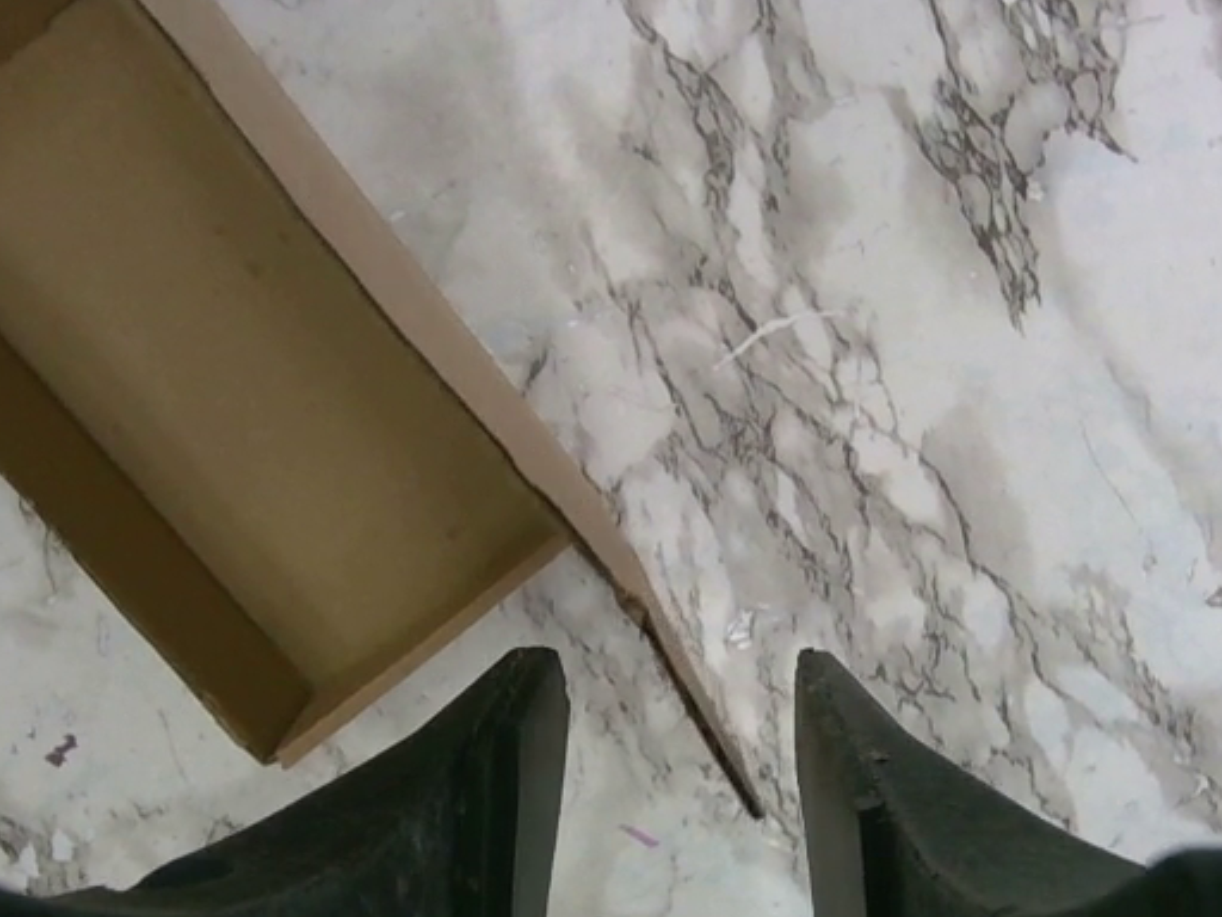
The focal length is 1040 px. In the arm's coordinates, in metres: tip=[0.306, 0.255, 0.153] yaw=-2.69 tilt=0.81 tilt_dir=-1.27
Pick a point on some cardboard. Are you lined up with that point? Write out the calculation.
Cardboard: at (8, 139)
Going straight down, the gripper lands at: (621, 572)
Offset right in the picture ≈ -0.149 m
Offset up in the picture ≈ 0.111 m
Picture right, in the arm's axes = (cos(yaw), sin(yaw)) = (cos(-2.69), sin(-2.69)) = (-0.900, -0.436)
Picture up, in the arm's axes = (-sin(yaw), cos(yaw)) = (0.436, -0.900)
Move = offset right × picture right + offset up × picture up = -0.149 × (-0.900, -0.436) + 0.111 × (0.436, -0.900) = (0.182, -0.035) m
Goal = tip + move = (0.306, 0.255) + (0.182, -0.035) = (0.488, 0.220) m
Distance to move = √(0.182² + (-0.035)²) = 0.185 m
Lined up (within 0.02 m)? 0.185 ≥ 0.02, so no
